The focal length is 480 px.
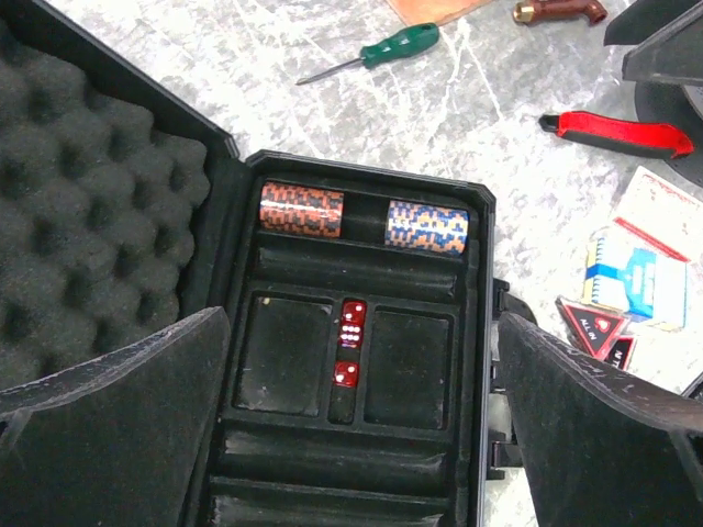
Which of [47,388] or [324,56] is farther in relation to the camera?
[324,56]

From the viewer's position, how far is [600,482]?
3.07 inches

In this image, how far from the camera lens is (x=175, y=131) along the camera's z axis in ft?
1.21

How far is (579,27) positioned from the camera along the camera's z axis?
539 mm

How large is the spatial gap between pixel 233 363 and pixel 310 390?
0.06 metres

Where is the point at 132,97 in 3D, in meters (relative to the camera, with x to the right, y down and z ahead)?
(-0.150, -0.115, 0.335)

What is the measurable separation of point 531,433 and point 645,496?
0.05 meters

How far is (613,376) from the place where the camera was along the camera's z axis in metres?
0.09

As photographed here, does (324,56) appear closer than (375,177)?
No

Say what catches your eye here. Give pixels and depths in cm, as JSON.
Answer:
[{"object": "open briefcase", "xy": [344, 450], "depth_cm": 36.9}]

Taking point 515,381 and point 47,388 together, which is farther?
point 515,381

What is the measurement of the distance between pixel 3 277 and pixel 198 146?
0.16 meters

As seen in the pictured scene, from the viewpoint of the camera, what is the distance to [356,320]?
39.2cm

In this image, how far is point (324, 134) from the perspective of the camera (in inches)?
18.51

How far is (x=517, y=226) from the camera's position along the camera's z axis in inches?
17.92

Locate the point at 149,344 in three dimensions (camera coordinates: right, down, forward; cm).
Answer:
(-4.6, 1.9, 11.2)

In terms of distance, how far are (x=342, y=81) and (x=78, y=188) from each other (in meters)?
0.28

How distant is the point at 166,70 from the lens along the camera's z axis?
0.48 metres
